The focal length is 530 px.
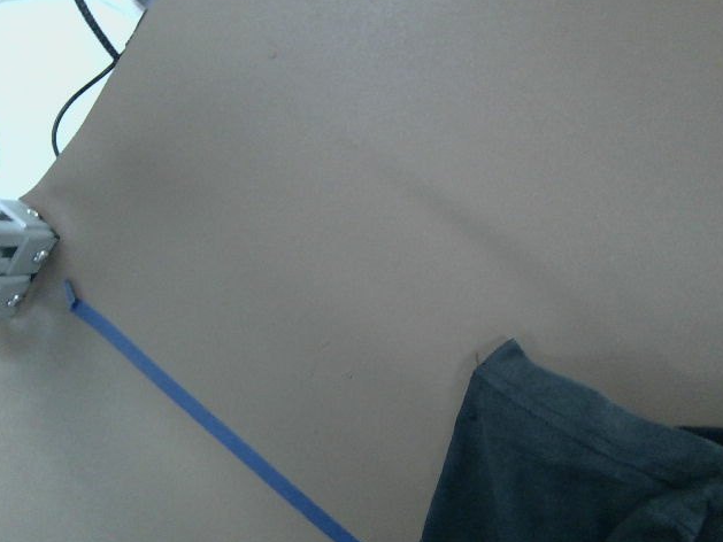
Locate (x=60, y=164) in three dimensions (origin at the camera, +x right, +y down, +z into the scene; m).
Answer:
(-0.178, -0.063, 0.313)

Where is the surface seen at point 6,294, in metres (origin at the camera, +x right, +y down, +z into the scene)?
(-0.205, 0.014, 0.305)

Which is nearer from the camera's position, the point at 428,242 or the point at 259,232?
the point at 428,242

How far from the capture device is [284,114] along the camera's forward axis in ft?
0.923

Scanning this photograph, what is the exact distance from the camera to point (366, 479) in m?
0.278

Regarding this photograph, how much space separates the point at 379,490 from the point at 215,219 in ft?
0.556

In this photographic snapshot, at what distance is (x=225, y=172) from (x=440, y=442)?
0.182 m

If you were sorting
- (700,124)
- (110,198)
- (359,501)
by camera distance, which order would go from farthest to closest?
1. (110,198)
2. (359,501)
3. (700,124)

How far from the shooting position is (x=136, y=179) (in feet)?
0.995

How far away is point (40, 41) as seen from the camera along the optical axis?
0.440 meters

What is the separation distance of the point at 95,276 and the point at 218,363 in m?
0.093

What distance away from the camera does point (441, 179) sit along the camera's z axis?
0.865 feet

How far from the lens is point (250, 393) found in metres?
0.290

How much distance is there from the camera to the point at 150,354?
1.004 feet

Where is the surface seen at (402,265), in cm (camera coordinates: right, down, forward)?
(2.1, -0.3, 27.0)

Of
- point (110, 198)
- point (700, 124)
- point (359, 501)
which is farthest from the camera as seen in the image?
point (110, 198)

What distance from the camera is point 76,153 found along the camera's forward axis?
311 mm

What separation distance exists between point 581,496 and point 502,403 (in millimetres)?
57

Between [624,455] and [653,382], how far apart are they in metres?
0.036

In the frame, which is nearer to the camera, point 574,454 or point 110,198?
point 574,454

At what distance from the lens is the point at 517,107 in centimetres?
25.4

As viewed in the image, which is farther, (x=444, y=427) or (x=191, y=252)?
(x=191, y=252)

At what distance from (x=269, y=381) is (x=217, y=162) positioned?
0.404 feet
